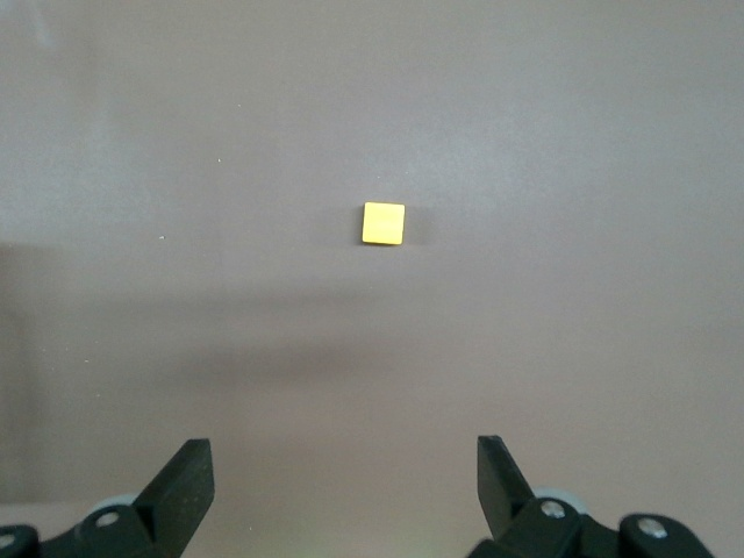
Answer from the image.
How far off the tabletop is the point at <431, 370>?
It's 0.0 centimetres up.
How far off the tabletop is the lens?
It's 61.7 centimetres up.
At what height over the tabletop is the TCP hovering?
The drop is 46.2 centimetres.
